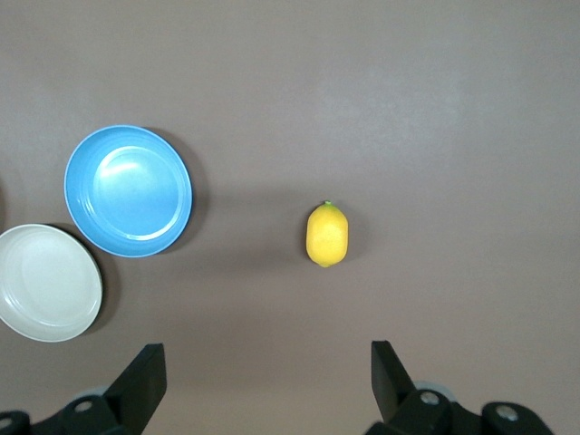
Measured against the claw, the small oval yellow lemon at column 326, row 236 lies right.
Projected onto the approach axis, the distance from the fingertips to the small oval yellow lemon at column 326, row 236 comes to 30.9 cm.
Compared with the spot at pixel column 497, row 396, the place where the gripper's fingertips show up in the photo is higher.
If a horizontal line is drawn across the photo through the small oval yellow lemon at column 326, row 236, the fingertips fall below it.
